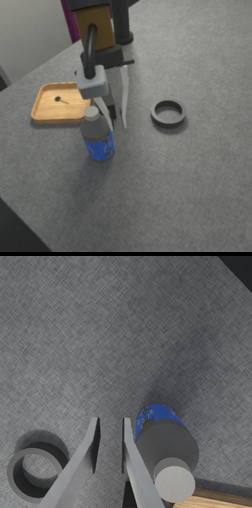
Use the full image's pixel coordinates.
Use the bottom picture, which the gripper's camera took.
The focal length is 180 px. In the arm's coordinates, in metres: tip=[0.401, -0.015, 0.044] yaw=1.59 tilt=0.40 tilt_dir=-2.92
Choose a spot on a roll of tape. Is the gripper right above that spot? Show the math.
Roll of tape: pixel (19, 476)
Where the gripper would land: (125, 397)
Gap right in the image ~ -0.179 m
Gap up in the image ~ -0.139 m
Image right, in the arm's axes = (cos(yaw), sin(yaw)) = (cos(1.59), sin(1.59)) = (-0.019, 1.000)
Image up, in the arm's axes = (-sin(yaw), cos(yaw)) = (-1.000, -0.019)
Move = gap right * image right + gap up * image up = -0.179 * (-0.019, 1.000) + (-0.139) * (-1.000, -0.019) = (0.142, -0.176) m
New position = tip + move = (0.401, -0.015) + (0.142, -0.176) = (0.543, -0.191) m
Distance to move = sqrt(0.142**2 + (-0.176)**2) = 0.226 m
Lined up (within 0.02 m)? 0.226 >= 0.02, so no
